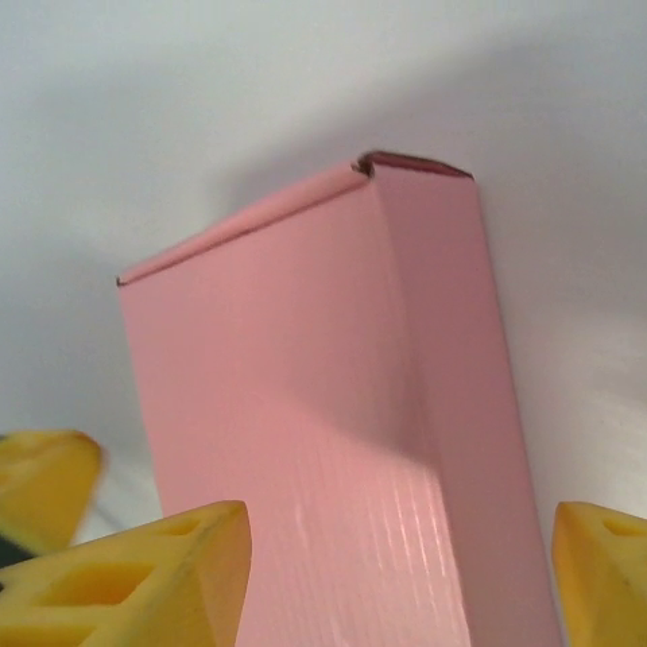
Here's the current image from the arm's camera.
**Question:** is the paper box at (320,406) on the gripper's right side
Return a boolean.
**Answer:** false

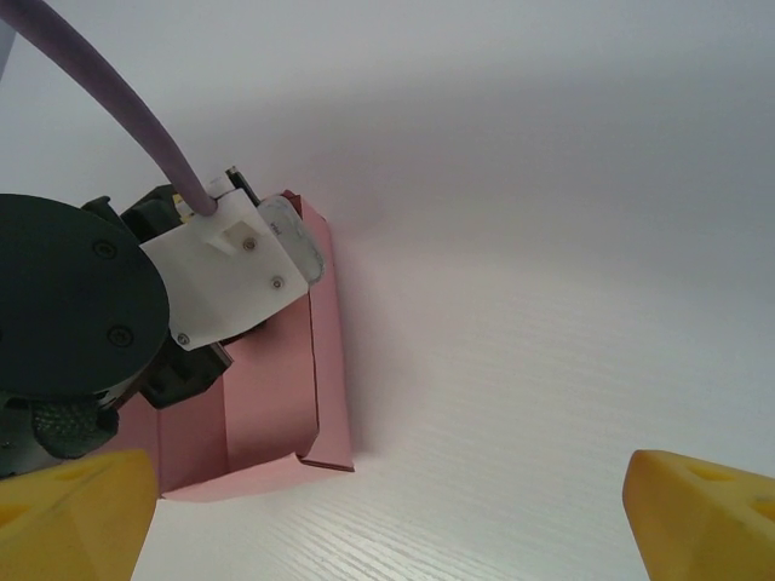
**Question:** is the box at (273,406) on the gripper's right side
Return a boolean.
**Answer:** false

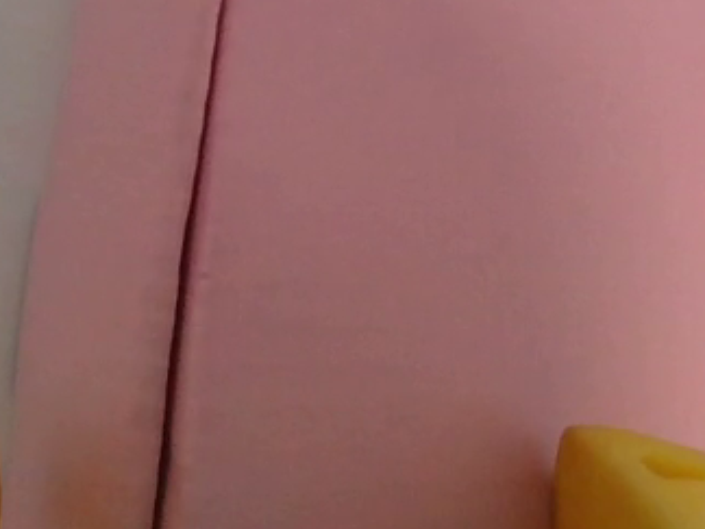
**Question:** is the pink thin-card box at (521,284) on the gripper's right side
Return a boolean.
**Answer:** true

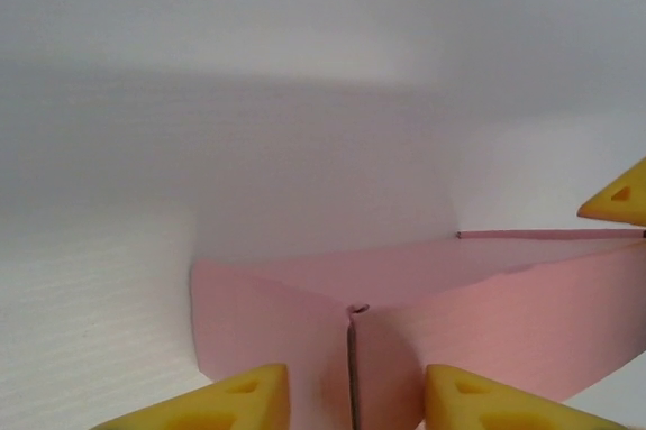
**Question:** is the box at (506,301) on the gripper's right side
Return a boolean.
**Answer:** true

